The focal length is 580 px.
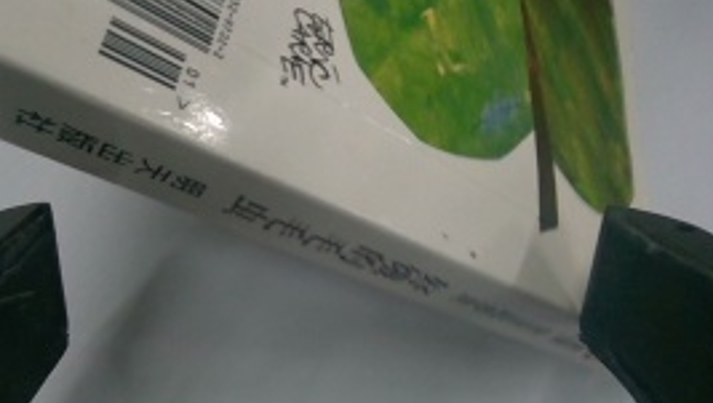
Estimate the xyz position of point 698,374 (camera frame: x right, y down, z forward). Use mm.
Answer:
(44, 23, 79)

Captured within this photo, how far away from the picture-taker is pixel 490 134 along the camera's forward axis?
0.330 feet

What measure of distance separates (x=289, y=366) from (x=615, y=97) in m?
0.088

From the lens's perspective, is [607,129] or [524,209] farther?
[607,129]

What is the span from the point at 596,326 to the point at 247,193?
0.197ft

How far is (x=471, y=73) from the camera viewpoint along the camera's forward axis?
102 millimetres

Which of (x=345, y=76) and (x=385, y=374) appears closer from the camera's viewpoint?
(x=345, y=76)

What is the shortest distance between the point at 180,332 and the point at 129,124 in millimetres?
59

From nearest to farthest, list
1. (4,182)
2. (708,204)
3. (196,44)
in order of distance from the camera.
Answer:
(196,44), (4,182), (708,204)

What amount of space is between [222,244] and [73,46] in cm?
6.6

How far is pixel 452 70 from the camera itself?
3.93 inches

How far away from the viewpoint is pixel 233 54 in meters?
0.077

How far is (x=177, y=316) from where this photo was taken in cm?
11.5

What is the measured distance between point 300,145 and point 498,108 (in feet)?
0.135

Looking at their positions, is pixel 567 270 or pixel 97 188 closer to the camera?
pixel 567 270

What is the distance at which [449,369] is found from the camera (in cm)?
12.2

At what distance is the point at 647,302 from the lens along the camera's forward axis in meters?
0.087

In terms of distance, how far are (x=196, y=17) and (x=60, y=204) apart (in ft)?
0.223

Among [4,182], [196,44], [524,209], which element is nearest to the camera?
[196,44]

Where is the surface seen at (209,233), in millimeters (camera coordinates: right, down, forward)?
(-33, 7, 126)

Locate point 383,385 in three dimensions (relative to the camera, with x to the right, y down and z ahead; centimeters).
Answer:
(0.5, 3.8, 11.7)

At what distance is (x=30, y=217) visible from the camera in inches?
3.09

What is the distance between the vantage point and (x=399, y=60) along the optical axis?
9.4cm
